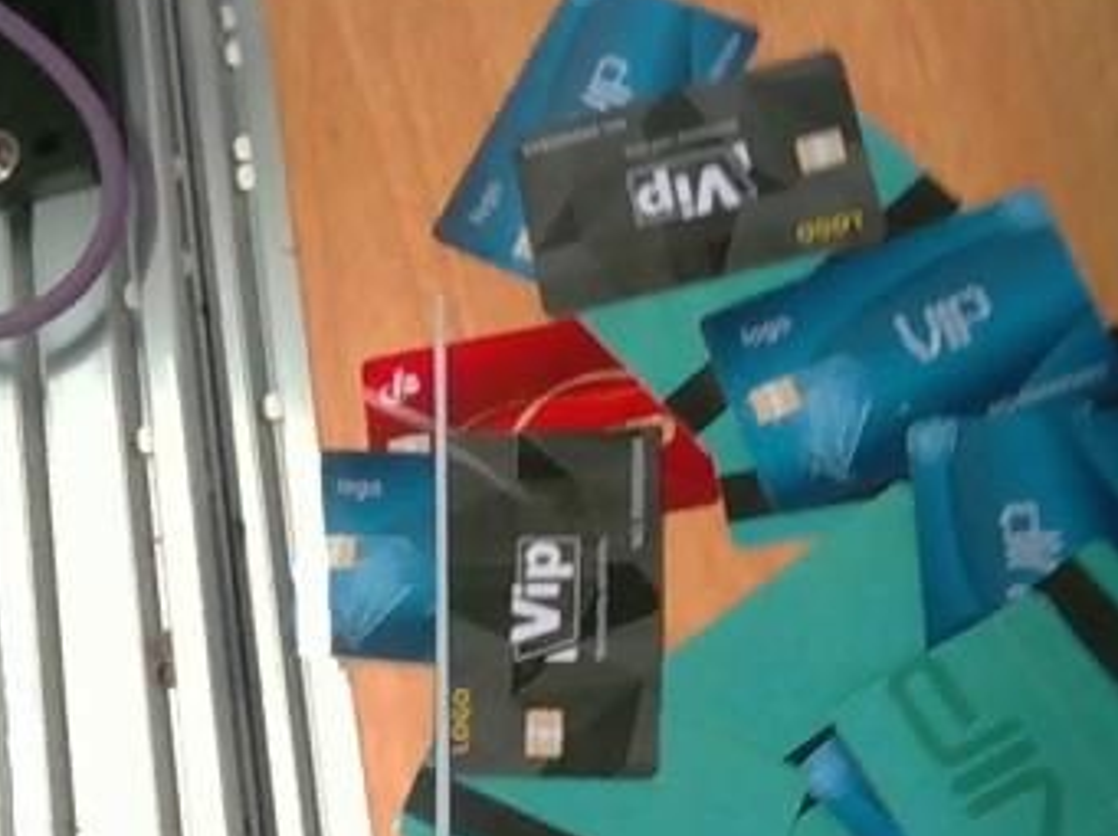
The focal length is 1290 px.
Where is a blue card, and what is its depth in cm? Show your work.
Position in the image: (955, 319)
Edge pixels: (740, 423), (1079, 283)
Apparent size = sqrt((1079 - 740)^2 + (423 - 283)^2) = 367 px
True size: about 8.4 cm
Depth = focal length * true size / apparent size = 1290 * 8.4 / 367 = 29.5 cm
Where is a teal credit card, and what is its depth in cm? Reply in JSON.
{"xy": [1086, 781], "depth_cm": 27.2}
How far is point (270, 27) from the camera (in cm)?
36.2
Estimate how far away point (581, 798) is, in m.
0.302
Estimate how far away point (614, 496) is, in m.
0.313
